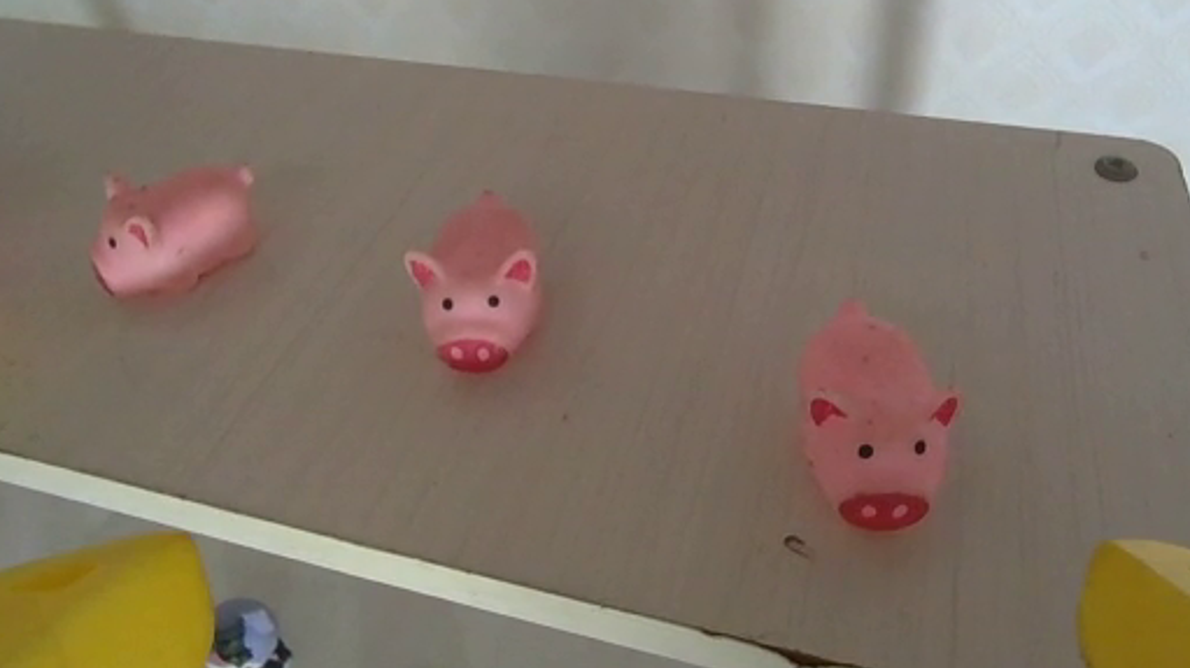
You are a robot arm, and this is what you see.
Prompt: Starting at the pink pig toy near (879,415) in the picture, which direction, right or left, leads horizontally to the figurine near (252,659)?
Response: left

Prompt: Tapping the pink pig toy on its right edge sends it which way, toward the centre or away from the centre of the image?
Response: toward the centre

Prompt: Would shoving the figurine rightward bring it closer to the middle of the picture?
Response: yes

